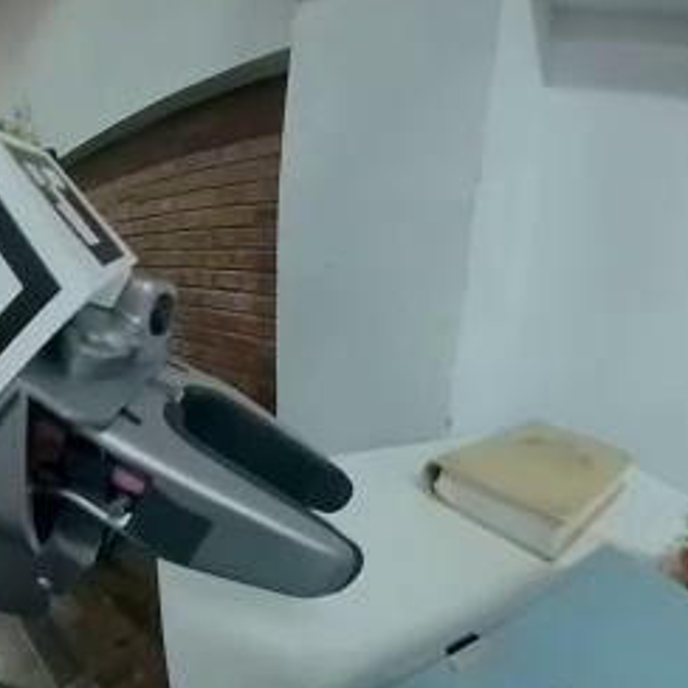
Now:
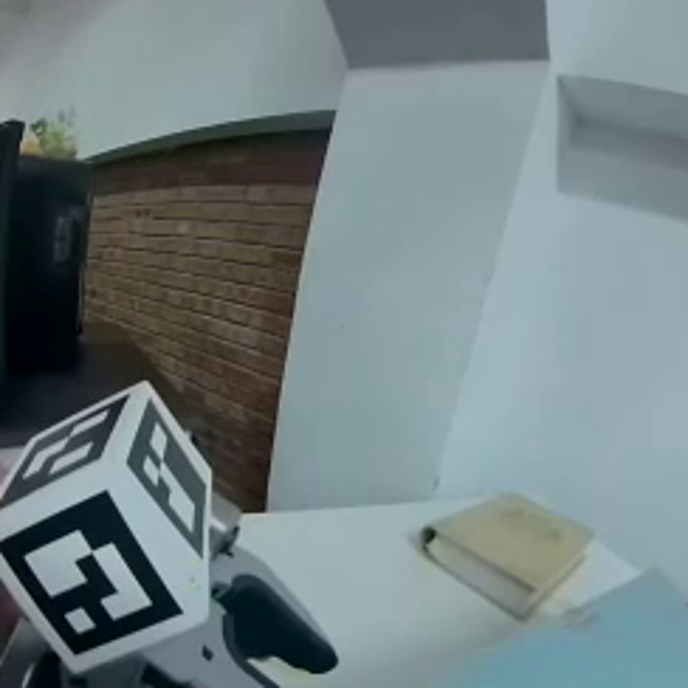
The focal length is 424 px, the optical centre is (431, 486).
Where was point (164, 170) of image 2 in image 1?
[138, 152]
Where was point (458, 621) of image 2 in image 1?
[471, 568]
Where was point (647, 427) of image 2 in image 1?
[680, 336]
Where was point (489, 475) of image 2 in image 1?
[510, 411]
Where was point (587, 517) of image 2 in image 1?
[620, 441]
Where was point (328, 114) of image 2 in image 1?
[283, 53]
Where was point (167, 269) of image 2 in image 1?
[156, 250]
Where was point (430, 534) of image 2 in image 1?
[435, 470]
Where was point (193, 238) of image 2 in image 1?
[175, 214]
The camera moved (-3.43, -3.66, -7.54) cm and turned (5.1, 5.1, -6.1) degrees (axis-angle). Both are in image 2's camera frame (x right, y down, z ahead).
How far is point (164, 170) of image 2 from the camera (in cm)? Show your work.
In image 1: (138, 152)
Lens distortion: too large to triangulate
Depth ≈ 113.3 cm
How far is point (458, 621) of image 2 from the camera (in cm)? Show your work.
In image 1: (471, 568)
Lens distortion: small
Corrected for the turn = (471, 568) rotated by (-5.1, -5.1, 6.1) degrees = (423, 609)
Disparity in x = 423 − 458 = -35 px
Pixels from centre = 423 − 431 = -8 px
Depth = (focal length × move right − pixels from centre × move ahead) / disparity = (424 × (-3.43) − (-8) × (-7.54)) / (-35) = (-1454.32 − 60.32) / (-35) = -1514.64 / (-35) = 43.3 cm
